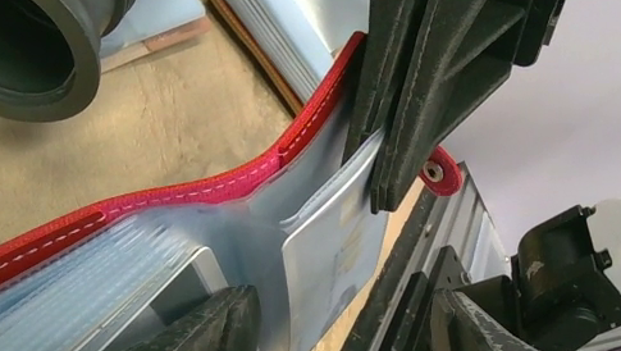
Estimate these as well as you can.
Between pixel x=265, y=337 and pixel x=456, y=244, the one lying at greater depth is pixel x=456, y=244.
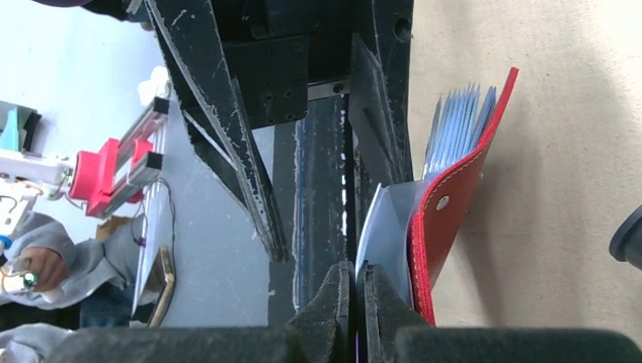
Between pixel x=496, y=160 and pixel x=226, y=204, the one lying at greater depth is pixel x=226, y=204.
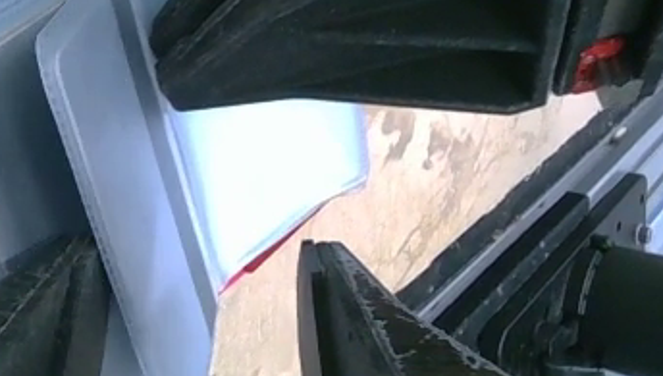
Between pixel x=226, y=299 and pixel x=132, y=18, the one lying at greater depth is pixel x=226, y=299.
